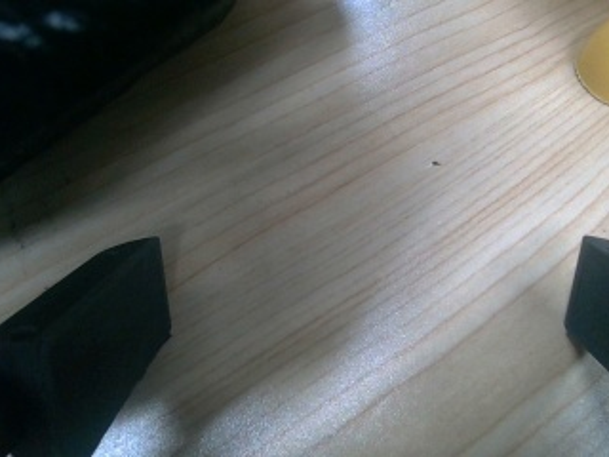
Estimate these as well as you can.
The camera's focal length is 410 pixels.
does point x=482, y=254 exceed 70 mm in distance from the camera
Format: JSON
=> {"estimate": true}
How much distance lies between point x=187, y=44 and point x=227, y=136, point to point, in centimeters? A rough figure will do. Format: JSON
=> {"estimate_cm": 3}
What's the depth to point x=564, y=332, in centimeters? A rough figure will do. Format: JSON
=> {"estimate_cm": 10}
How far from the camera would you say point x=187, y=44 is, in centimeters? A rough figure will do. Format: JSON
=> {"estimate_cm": 13}
